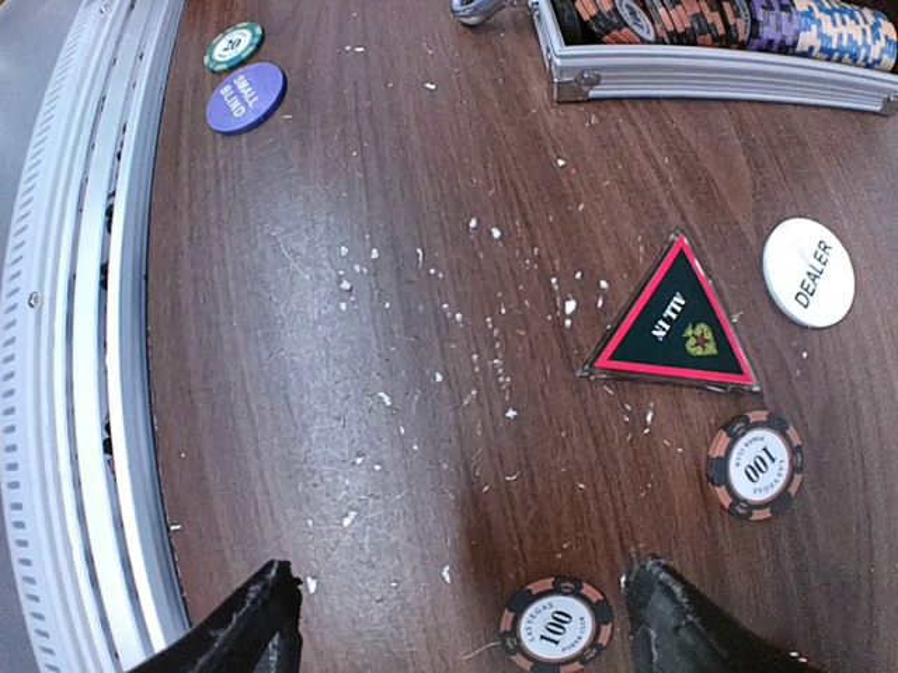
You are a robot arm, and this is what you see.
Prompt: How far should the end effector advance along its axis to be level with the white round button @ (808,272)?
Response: 9.1 cm in the pointing direction.

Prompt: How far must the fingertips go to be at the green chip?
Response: Close to 29.2 cm.

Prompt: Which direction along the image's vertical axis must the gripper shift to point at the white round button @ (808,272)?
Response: The answer is up.

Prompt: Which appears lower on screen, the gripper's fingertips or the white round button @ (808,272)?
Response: The gripper's fingertips are lower in the photo.

